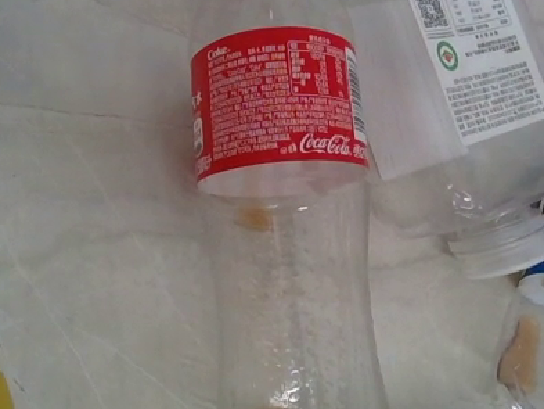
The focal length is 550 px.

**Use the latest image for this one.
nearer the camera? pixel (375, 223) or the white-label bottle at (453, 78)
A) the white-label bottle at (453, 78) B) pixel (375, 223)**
A

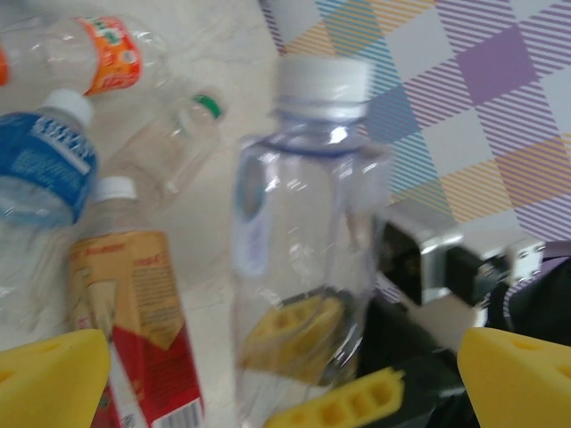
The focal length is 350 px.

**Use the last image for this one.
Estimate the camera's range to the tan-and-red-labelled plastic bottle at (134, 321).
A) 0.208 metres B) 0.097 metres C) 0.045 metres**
A

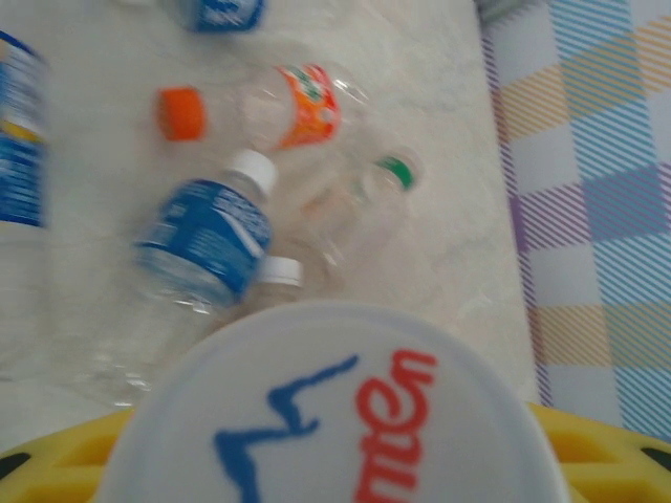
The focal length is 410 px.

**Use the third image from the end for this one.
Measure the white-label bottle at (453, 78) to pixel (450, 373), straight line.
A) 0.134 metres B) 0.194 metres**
A

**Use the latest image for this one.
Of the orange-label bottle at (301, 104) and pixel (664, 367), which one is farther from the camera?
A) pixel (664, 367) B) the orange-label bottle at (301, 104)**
A

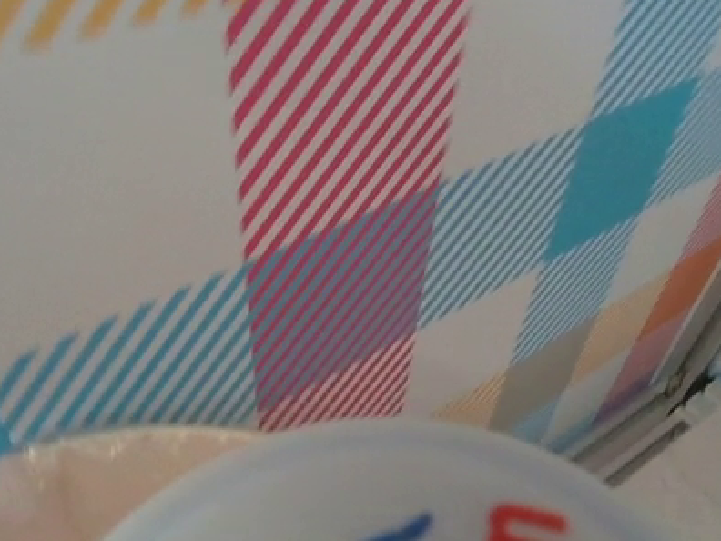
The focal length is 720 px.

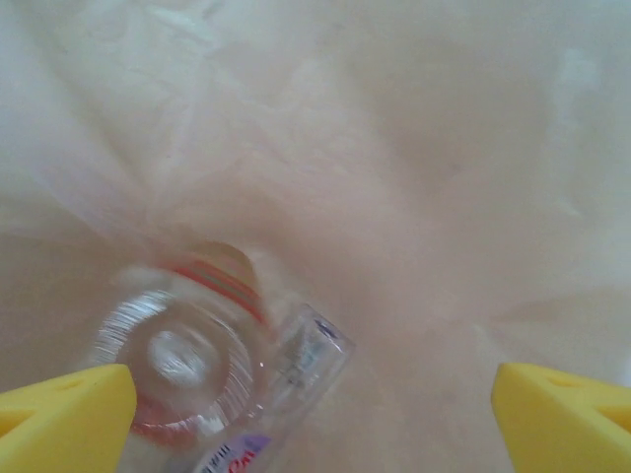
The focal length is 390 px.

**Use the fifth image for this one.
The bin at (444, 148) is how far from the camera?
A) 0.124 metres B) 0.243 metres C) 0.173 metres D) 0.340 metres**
A

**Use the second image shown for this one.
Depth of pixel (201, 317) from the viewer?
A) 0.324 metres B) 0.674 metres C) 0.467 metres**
A

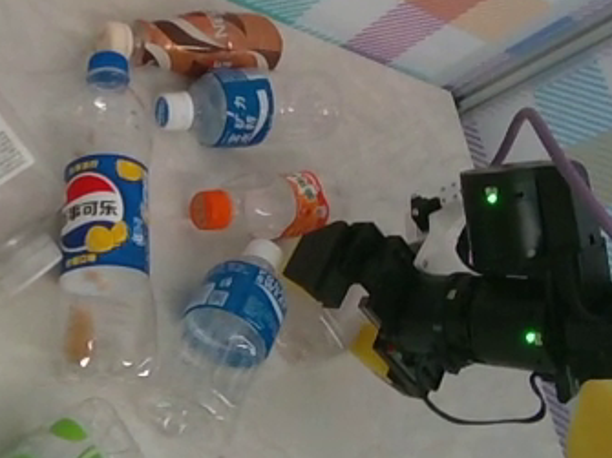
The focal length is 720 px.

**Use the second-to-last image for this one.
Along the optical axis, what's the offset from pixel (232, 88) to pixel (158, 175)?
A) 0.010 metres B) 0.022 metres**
B

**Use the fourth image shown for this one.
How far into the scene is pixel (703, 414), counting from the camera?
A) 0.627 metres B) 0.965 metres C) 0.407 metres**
A

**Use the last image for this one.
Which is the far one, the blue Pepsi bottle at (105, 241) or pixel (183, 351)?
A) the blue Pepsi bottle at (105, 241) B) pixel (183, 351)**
B

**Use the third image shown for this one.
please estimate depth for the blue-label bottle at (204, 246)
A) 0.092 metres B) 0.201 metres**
B

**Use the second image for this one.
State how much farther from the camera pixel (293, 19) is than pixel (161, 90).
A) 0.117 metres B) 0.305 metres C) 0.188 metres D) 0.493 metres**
B

